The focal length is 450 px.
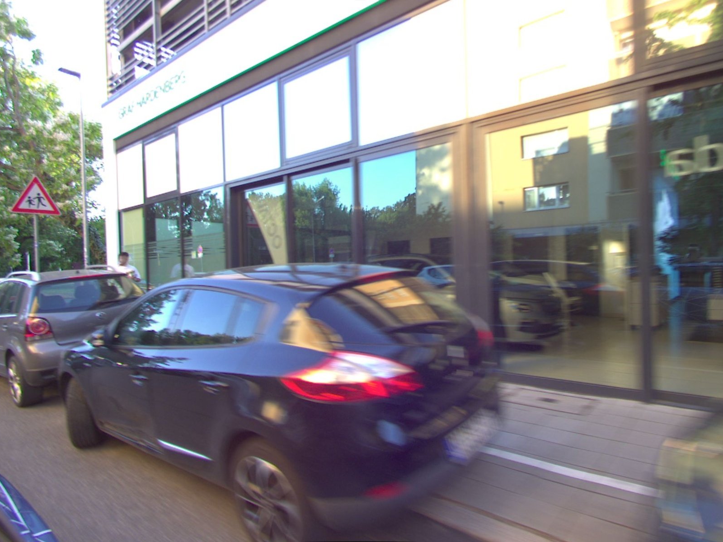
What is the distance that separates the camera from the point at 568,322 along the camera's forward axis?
4.69 metres

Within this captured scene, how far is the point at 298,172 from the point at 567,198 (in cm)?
427

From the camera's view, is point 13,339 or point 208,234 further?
point 208,234

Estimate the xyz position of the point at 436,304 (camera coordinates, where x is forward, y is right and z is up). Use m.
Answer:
(2.59, 0.43, -0.19)

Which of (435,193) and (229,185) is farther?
(435,193)

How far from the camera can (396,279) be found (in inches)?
109

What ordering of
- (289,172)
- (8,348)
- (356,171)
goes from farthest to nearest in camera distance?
(289,172) → (356,171) → (8,348)

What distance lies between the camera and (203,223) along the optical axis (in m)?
51.4

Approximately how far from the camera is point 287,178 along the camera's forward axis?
25.7 feet

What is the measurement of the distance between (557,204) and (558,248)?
1.48 ft

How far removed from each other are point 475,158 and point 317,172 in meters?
2.68

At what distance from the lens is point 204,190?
9.20m

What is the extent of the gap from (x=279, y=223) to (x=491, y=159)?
4.36 m

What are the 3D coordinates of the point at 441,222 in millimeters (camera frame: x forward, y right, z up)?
(22689, 4028, 2371)

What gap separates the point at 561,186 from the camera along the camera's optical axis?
4630 millimetres

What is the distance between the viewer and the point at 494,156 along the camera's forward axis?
16.9 feet

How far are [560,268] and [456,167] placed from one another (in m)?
1.66

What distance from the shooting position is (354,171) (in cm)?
647

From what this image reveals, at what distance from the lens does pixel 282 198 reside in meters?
8.34

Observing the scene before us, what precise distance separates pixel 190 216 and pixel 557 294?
51.2 m

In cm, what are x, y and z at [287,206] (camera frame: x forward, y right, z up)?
(775, -127, 109)

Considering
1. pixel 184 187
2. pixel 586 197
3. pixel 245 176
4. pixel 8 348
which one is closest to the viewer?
pixel 586 197

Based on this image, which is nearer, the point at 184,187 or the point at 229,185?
the point at 229,185
